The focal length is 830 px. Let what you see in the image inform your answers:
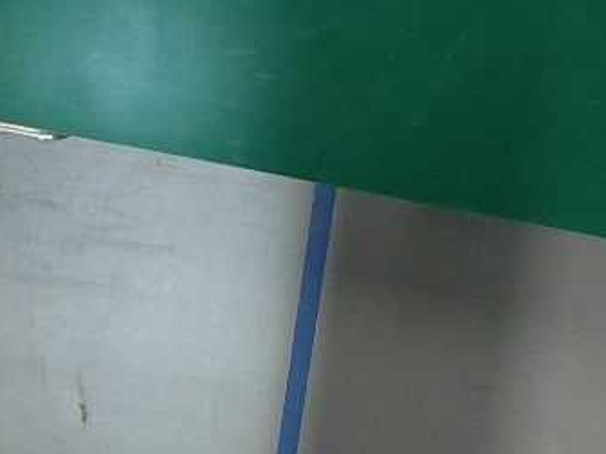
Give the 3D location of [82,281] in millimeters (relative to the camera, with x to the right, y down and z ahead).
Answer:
(-106, 26, 405)

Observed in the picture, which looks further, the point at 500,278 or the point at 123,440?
the point at 123,440

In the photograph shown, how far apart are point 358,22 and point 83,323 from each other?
8.02 inches

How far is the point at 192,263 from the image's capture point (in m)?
0.401

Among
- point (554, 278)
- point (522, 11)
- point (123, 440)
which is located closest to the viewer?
point (522, 11)

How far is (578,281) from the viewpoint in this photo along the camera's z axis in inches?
15.53

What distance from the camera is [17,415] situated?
42.2 cm

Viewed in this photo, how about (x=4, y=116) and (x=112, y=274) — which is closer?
(x=4, y=116)

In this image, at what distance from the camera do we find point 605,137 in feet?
1.025

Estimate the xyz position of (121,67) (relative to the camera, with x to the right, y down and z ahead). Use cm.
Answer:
(-6.8, -6.0, 31.4)

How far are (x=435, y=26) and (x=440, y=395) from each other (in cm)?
19.0

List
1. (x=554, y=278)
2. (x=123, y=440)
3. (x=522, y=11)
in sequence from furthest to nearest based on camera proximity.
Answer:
(x=123, y=440)
(x=554, y=278)
(x=522, y=11)

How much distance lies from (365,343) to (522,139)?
0.456 feet

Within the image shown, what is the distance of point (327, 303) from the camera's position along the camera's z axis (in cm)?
40.2

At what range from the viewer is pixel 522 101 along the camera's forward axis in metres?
0.311

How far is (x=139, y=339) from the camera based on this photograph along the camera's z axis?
1.346ft

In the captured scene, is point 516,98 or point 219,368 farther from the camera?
point 219,368

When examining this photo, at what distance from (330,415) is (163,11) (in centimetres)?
21.3

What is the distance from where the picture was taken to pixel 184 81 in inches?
12.37

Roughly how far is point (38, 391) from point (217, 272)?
0.108 metres

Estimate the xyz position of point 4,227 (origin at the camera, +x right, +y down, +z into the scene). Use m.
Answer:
(-0.141, 0.000, 0.400)

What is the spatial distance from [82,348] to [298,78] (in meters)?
0.186

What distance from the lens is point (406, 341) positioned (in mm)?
405
